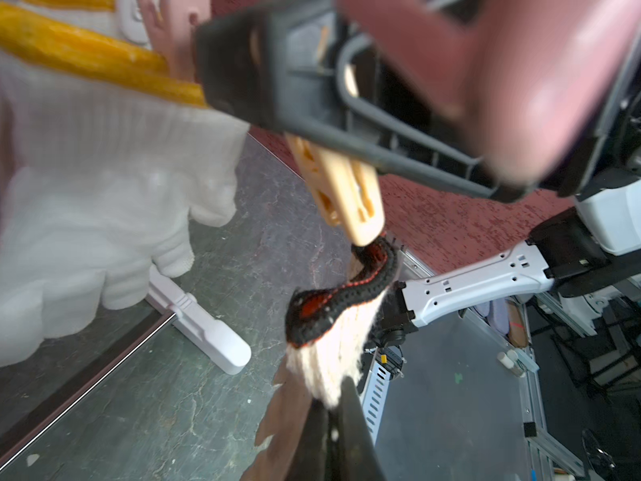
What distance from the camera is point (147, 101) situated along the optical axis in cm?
9.1

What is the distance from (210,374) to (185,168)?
0.357m

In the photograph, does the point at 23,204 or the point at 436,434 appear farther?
the point at 436,434

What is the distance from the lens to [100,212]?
112mm

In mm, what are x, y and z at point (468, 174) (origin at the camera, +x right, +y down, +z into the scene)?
(43, -18, 76)

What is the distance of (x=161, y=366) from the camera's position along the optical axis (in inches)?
14.68

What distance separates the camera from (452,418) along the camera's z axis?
1.765ft

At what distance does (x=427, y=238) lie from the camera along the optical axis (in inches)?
28.48

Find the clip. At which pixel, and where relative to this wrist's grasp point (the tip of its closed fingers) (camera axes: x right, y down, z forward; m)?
(343, 187), offset (0.001, -0.062, -0.027)

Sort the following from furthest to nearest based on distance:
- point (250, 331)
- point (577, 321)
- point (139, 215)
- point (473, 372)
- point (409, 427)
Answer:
point (577, 321) → point (473, 372) → point (409, 427) → point (250, 331) → point (139, 215)

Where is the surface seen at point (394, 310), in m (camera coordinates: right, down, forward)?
(0.116, 0.102, 0.418)

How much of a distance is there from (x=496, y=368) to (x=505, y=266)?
46.6 cm

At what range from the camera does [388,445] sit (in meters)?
0.452

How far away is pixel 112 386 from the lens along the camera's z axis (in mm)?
342

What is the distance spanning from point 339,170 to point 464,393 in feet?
2.287

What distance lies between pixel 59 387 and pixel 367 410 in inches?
16.51

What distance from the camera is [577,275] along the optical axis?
320 mm

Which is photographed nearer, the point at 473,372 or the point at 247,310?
the point at 247,310
